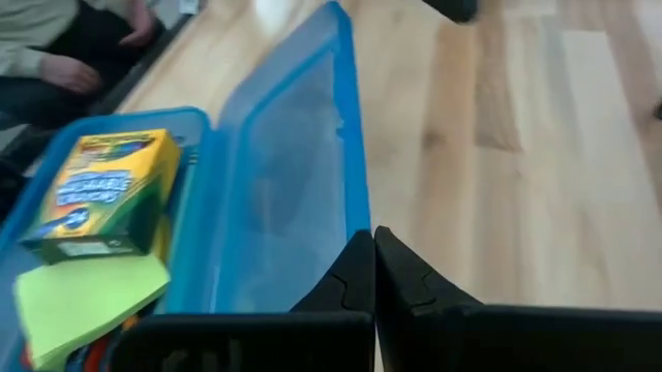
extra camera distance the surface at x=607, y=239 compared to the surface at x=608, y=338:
196 millimetres.
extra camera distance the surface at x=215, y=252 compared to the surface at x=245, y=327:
207 millimetres.
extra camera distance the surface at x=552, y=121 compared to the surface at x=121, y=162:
52 millimetres.
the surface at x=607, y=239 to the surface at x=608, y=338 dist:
254 millimetres.
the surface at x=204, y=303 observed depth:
219 millimetres.
